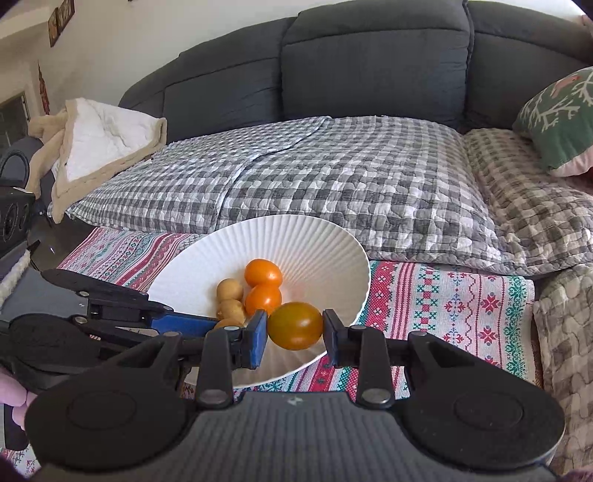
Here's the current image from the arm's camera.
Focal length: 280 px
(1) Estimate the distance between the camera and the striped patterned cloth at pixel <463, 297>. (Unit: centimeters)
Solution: 19.0 cm
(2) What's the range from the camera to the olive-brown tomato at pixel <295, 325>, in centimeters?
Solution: 13.3 cm
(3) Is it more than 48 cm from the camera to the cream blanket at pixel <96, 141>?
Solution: yes
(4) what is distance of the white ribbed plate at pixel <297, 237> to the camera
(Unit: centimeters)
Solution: 29.0 cm
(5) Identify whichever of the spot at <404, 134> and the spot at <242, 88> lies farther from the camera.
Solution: the spot at <242, 88>
